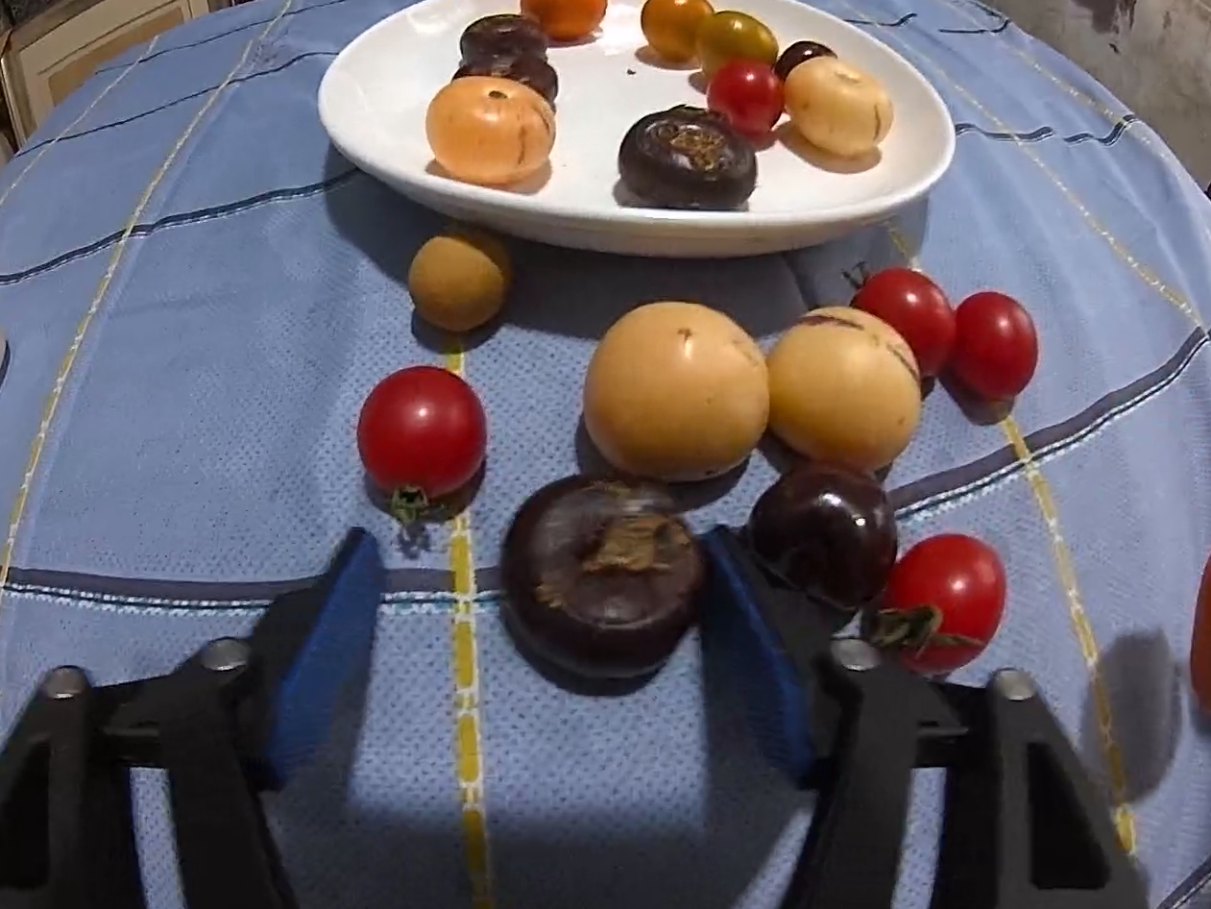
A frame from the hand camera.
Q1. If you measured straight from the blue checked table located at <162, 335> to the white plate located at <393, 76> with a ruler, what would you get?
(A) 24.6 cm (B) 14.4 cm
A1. B

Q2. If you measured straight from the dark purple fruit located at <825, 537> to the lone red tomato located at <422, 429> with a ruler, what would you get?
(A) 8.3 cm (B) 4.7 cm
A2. A

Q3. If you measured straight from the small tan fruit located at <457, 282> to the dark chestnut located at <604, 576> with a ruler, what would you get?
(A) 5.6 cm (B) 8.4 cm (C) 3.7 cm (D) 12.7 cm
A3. B

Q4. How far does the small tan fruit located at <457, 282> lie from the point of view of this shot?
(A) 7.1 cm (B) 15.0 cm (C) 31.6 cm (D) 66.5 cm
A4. B

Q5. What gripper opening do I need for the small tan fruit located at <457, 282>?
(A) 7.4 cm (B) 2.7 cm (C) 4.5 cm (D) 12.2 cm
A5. B

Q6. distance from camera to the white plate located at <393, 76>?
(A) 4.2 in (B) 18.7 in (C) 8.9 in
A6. C

